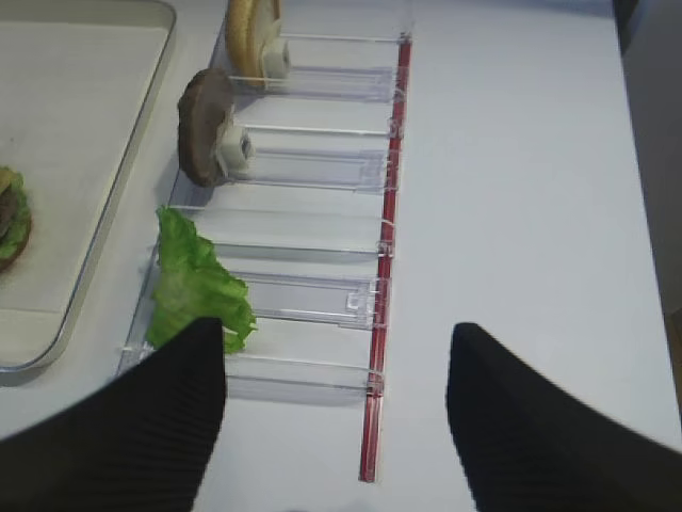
> Which one is less deep in the scene, the point at (505,454) or the point at (509,239)?
the point at (505,454)
> The point at (47,208) farther than the point at (119,416) by?
roughly 36.6 cm
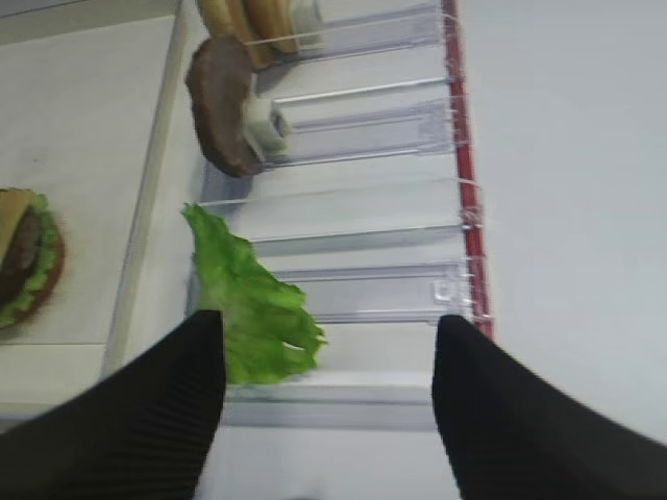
> Which one is less deep in the scene, the point at (26,451) or the point at (54,16)?
the point at (26,451)
> The point at (398,66) farther than the point at (332,384) by?
roughly 8.9 cm
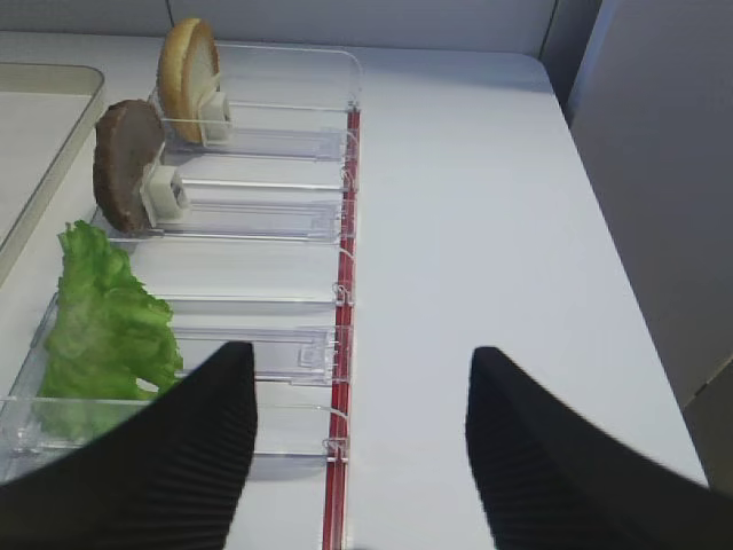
> Which one is less deep in the scene, the point at (628,409) or the point at (282,111)?
the point at (628,409)
> The point at (21,346) farther than the point at (554,465) by?
roughly 27.3 cm
